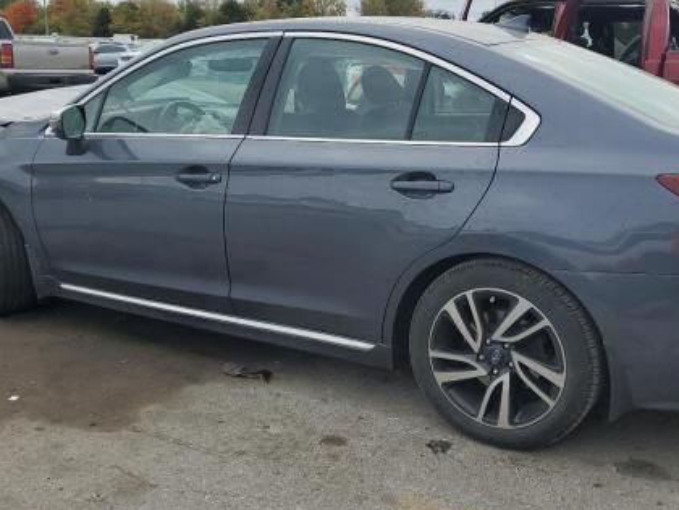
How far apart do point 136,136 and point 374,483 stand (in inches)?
79.4

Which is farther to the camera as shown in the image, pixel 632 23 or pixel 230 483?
pixel 632 23

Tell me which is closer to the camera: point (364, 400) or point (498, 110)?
point (498, 110)

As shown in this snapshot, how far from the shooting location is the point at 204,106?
4.13m

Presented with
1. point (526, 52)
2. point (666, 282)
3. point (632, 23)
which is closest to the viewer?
point (666, 282)

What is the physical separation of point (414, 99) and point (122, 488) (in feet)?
5.92

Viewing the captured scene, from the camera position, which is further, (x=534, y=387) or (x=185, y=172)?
(x=185, y=172)

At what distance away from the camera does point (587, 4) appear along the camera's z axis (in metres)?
8.47

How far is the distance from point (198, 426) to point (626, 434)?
1.74 meters

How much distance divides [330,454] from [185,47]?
1984mm

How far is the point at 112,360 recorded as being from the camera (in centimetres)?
447

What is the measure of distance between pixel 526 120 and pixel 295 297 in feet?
4.01

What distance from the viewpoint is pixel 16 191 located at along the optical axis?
470cm

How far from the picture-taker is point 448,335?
3466 mm

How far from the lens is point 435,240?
3330 millimetres

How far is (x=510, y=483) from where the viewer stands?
3181 millimetres

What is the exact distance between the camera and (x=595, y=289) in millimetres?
3040

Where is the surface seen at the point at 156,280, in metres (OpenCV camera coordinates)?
(-0.85, 0.12, 4.24)

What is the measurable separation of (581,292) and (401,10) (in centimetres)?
4805

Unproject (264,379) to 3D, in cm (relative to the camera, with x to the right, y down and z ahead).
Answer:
(-35, 58, 419)

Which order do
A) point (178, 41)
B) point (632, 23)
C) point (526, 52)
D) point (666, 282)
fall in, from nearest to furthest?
1. point (666, 282)
2. point (526, 52)
3. point (178, 41)
4. point (632, 23)

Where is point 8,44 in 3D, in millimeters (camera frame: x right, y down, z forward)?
(-5718, -3642, 15879)

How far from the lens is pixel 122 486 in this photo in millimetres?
3226
